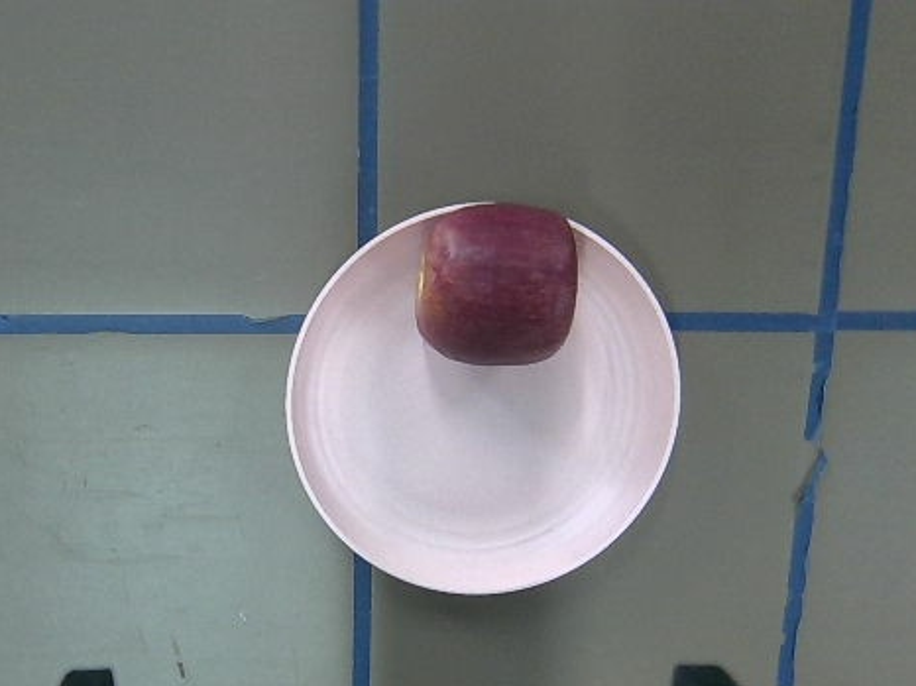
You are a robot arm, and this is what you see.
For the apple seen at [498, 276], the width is seven centimetres.
